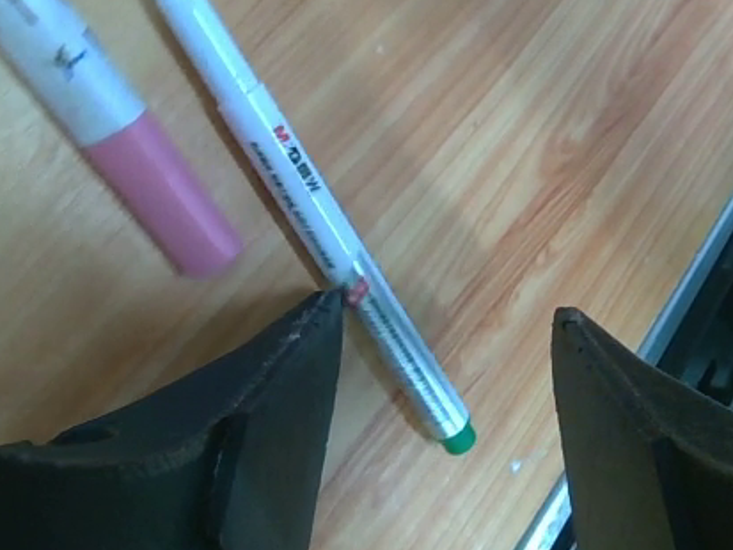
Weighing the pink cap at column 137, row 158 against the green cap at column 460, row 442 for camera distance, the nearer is the pink cap.
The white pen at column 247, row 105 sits 13.0cm from the camera.
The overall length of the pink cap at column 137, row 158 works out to 3.0cm.
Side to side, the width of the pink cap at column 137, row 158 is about 1.3cm.
